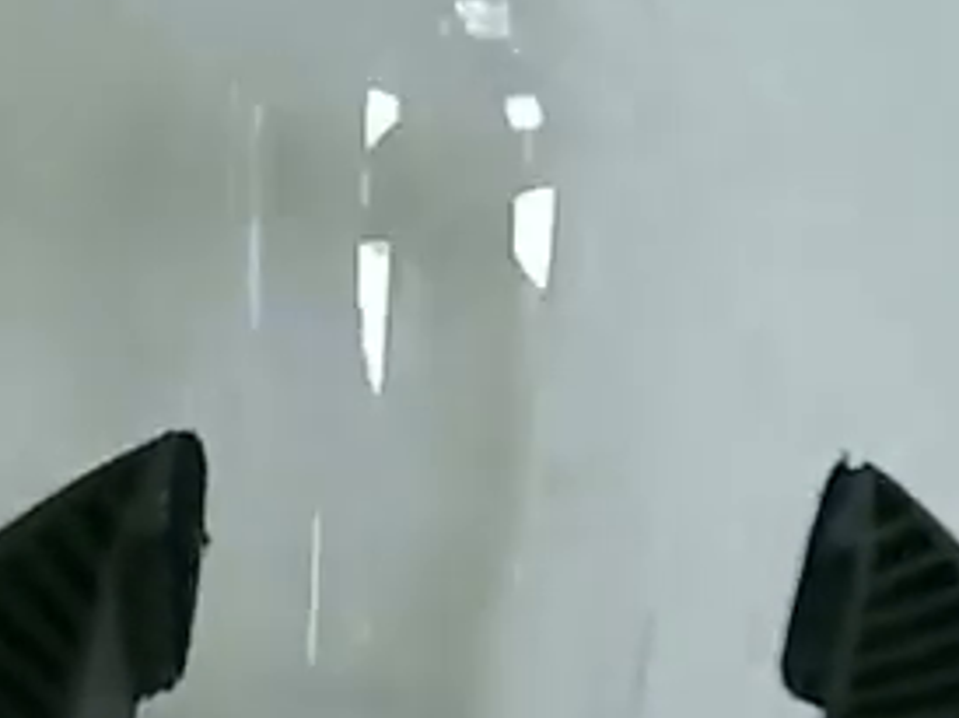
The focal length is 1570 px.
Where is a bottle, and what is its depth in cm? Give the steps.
Position in the image: (418, 348)
Opposite edges: (189, 387), (621, 424)
Apparent span = √((621 - 189)² + (424 - 387)²) = 434 px
Actual span ≈ 4.6 cm
Depth = focal length × actual span / apparent span = 1570 × 4.6 / 434 = 16.6 cm
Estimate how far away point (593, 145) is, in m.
0.161
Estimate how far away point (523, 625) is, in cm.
17.4
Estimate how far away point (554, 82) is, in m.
0.159
